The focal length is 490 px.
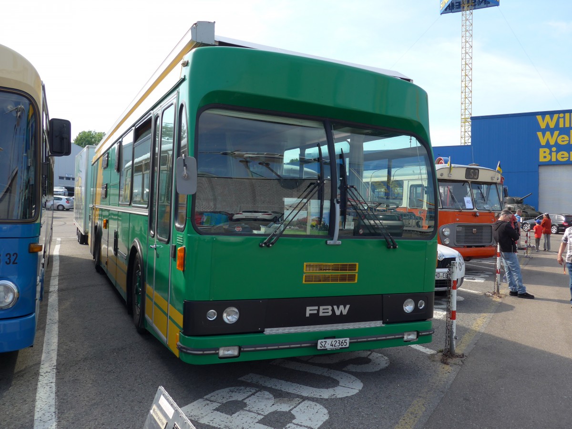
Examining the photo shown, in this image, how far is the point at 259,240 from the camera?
4.17m

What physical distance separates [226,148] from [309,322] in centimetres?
173

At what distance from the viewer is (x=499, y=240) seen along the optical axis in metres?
10.0

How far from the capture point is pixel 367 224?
184 inches

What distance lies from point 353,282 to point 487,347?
280cm

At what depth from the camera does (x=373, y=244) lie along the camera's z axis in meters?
4.67

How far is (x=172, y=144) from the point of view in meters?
4.55

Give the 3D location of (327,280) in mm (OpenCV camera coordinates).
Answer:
(385, 604, 4480)

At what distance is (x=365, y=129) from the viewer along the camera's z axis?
15.8 feet

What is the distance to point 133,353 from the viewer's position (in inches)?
218

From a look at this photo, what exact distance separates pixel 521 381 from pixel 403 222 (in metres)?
2.10

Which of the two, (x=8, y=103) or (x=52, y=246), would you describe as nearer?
(x=8, y=103)

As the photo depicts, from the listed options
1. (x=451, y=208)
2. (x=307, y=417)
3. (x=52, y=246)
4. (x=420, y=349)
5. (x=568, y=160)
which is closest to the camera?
(x=307, y=417)

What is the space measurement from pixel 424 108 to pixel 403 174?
72 centimetres

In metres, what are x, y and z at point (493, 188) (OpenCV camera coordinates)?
(6.02, -0.77, 14.09)

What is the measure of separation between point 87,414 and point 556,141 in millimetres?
40530

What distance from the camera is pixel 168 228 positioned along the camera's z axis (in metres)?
4.55

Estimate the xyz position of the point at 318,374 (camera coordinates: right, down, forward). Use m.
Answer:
(0.33, 1.65, 5.00)

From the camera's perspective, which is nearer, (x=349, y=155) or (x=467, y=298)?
(x=349, y=155)

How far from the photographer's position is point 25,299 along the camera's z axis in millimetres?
4297

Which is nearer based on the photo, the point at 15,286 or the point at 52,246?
the point at 15,286

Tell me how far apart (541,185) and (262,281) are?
130 feet

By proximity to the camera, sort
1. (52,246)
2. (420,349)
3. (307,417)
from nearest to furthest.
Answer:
(307,417), (420,349), (52,246)
